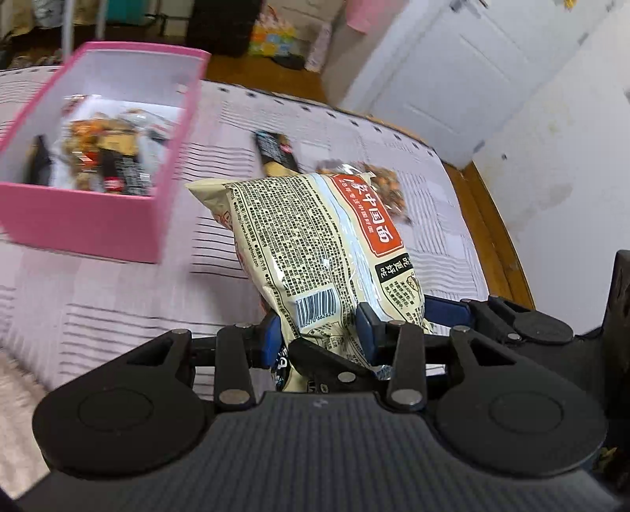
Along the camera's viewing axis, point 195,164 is 361 mm out.
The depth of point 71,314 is 206 mm.
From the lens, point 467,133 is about 1532 mm away.
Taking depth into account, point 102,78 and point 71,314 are 361 mm apart.
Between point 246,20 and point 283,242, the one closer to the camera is point 283,242.
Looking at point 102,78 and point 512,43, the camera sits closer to point 102,78.
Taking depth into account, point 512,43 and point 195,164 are 1588 mm apart.
